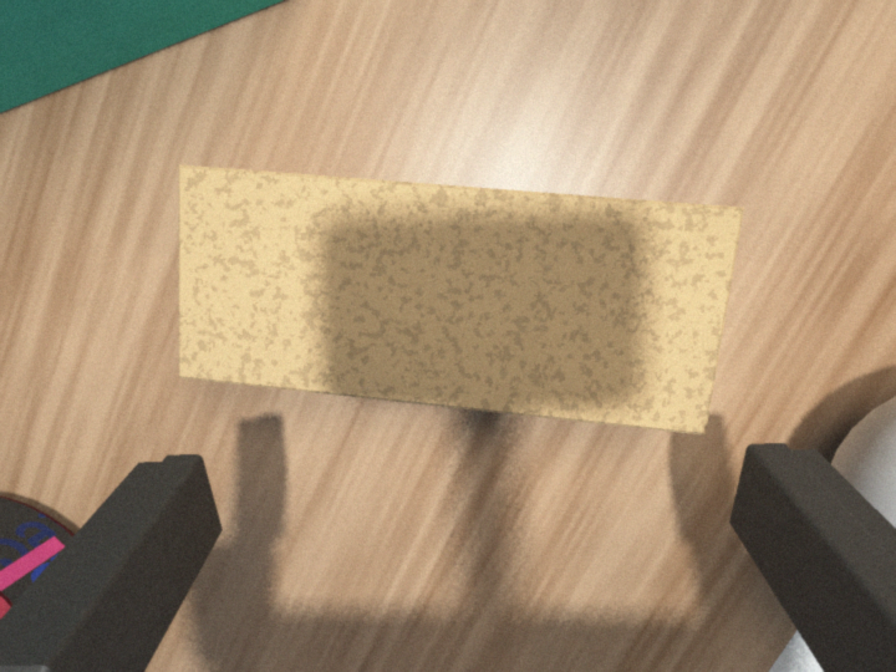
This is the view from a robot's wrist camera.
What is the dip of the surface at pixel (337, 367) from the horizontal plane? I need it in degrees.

0 degrees

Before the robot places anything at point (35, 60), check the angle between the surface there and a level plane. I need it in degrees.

90 degrees

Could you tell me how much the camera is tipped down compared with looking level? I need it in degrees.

79 degrees

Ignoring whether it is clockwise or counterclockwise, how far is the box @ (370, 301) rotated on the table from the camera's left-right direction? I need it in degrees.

5 degrees

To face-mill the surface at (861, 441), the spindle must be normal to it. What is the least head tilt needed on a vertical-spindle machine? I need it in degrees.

76 degrees

